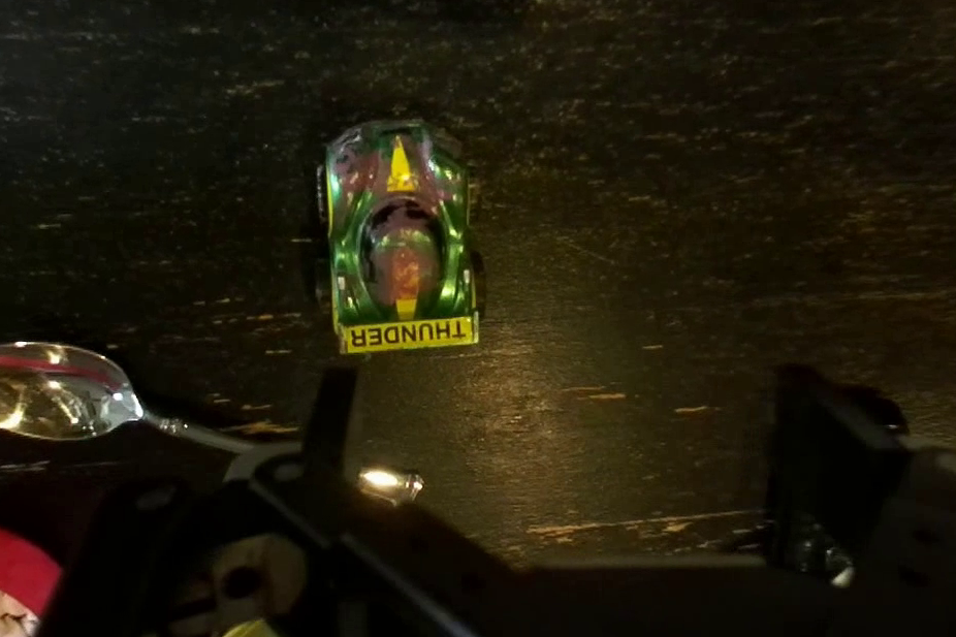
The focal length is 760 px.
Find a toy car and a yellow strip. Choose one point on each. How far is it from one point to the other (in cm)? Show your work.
Toy car: at (404, 272), depth ≈ 26.2 cm
Yellow strip: at (422, 333), depth ≈ 27.0 cm
Offset in the image plane ≈ 2.3 cm
Depth offset = 27.0 − 26.2 = 0.8 cm
Total distance = √(offset in the image plane² + depth offset²) = √(2.3² + 0.8²) = 2.4 cm
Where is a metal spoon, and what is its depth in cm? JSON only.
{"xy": [45, 390], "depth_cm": 29.4}
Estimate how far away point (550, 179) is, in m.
0.306
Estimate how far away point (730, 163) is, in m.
0.312
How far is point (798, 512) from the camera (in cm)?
36.2
